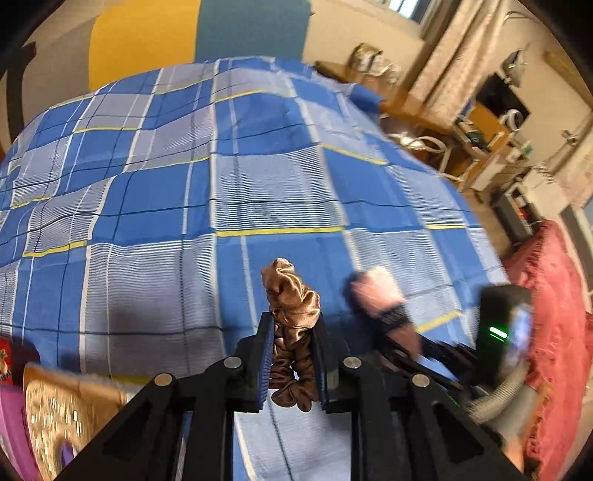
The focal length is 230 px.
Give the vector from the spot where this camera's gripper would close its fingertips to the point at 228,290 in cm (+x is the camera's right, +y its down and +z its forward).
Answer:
(-6.5, -0.2, 9.6)

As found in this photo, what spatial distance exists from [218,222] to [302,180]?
0.14m

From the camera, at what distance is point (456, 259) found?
33.4 centimetres

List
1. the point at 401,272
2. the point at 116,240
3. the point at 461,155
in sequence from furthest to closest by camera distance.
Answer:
the point at 461,155 > the point at 401,272 > the point at 116,240

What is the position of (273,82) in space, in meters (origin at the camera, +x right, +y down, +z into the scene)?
(-0.040, -0.388, 0.391)

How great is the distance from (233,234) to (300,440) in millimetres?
234

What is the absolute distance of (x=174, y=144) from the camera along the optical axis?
0.34 meters

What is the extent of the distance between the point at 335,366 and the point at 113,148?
0.50 meters

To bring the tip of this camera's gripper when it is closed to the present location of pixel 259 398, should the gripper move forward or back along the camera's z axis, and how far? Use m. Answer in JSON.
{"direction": "back", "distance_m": 0.068}

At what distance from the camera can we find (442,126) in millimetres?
723

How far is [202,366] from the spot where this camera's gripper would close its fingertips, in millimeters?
116

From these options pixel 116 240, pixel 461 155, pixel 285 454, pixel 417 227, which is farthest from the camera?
pixel 461 155

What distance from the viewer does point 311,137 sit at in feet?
1.11

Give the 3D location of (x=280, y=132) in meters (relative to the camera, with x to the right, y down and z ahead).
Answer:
(-0.019, -0.215, 0.346)

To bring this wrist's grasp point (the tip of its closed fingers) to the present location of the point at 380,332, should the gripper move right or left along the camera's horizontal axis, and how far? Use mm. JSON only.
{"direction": "right", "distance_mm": 90}

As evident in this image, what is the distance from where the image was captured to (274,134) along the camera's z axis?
1.139 feet

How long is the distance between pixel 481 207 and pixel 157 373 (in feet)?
8.16

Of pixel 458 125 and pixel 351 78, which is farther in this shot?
pixel 458 125

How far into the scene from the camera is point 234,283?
23.2 cm

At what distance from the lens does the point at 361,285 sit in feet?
0.78

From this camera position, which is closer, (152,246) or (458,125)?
(152,246)

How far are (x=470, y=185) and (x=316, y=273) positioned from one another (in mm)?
2062

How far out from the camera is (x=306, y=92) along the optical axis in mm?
416

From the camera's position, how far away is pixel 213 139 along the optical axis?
0.34m

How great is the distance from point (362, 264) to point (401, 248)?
83mm

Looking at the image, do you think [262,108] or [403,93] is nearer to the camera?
[262,108]

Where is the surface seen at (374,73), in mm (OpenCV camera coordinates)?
(435, -971, 836)
